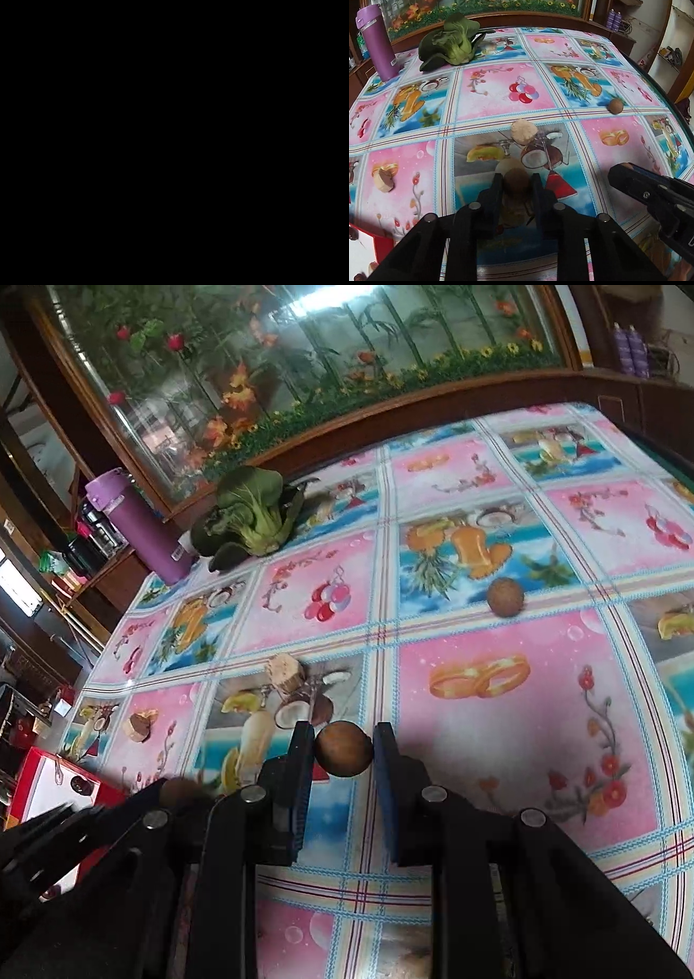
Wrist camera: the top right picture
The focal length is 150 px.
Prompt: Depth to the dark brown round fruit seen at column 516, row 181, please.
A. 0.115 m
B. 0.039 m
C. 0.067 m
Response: A. 0.115 m

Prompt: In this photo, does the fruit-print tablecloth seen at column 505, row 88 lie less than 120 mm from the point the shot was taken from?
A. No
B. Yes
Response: A. No

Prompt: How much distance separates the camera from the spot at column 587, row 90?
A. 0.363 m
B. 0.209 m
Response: B. 0.209 m

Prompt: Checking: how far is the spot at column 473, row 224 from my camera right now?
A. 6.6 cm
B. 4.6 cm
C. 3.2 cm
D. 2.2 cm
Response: A. 6.6 cm

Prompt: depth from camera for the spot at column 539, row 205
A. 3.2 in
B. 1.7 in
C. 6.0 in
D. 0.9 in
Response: A. 3.2 in

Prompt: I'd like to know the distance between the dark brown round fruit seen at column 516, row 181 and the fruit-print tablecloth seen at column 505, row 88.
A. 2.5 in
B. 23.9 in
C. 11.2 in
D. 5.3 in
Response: D. 5.3 in

